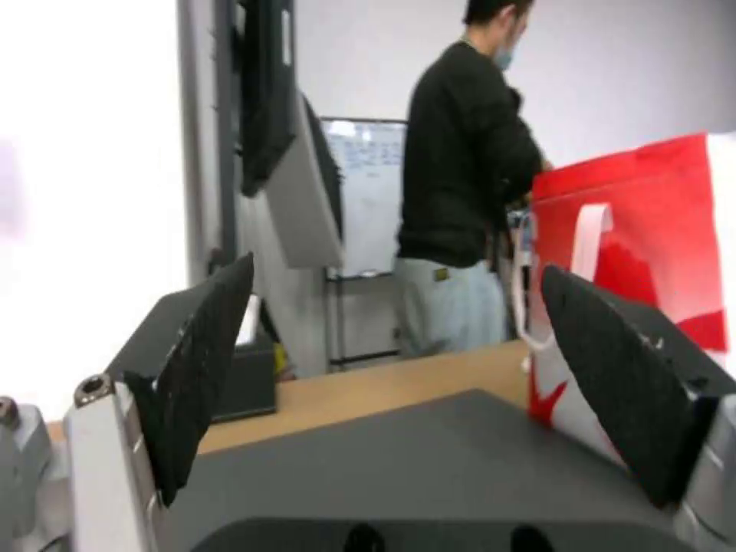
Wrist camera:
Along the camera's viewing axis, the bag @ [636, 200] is 0.37 m out.
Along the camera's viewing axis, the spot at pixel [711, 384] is 0.08 m out.
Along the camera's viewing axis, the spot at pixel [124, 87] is 0.71 m out.
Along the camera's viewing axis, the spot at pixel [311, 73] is 2.87 m out.
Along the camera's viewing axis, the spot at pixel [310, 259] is 1.98 m out.
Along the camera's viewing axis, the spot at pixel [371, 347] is 3.05 m out.
